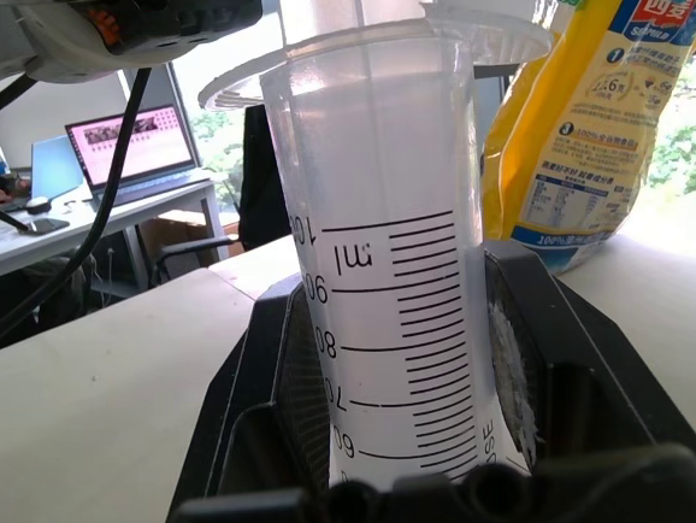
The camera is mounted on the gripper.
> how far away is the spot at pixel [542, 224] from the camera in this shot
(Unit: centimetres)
Close to 35.7cm.
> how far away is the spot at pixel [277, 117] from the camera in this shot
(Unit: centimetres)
Close to 7.9cm.
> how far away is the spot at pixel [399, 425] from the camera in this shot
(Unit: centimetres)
Close to 8.4cm.
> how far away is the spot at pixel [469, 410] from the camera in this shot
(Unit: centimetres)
Close to 8.6cm.
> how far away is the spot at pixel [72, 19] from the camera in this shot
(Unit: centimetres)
Close to 14.5cm.
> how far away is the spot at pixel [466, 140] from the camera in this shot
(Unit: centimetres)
Close to 7.8cm.
